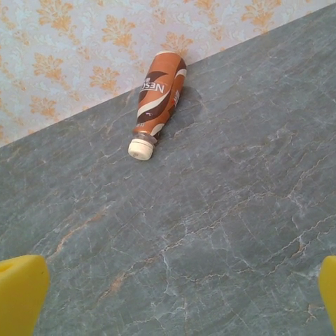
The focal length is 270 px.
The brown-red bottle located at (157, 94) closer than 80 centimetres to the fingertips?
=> Yes
